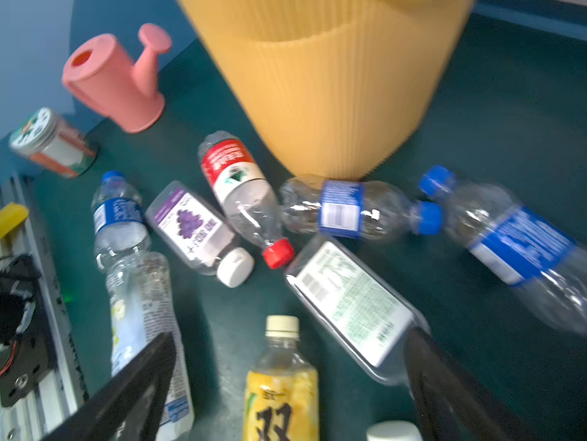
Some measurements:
Input: With the watering can at pixel column 114, row 85 as the reference, is the yellow bottle at pixel column 283, row 379 to its left or right in the image? Return JSON.
Output: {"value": "right"}
Input: Up or down in the image: which way must the yellow bottle at pixel column 283, row 379 move to reach the watering can at pixel column 114, row 85? Return JSON.
Output: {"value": "up"}
Input: Measured from the camera, is the watering can at pixel column 114, row 85 farther or closer than the yellow bottle at pixel column 283, row 379? Return JSON.
Output: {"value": "farther"}
